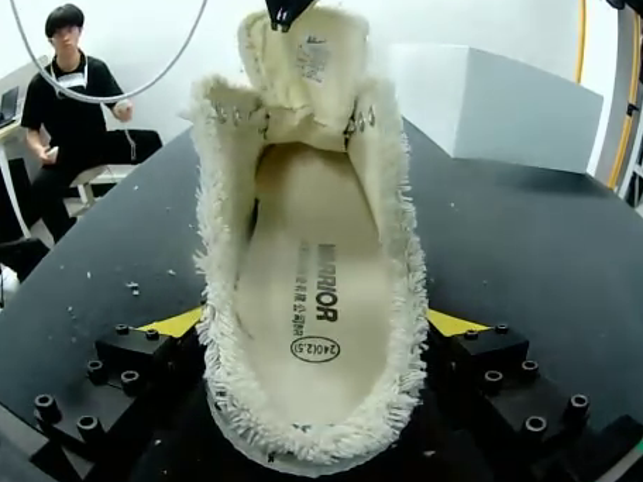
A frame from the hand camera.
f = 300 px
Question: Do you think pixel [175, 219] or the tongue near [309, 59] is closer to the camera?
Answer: the tongue near [309, 59]

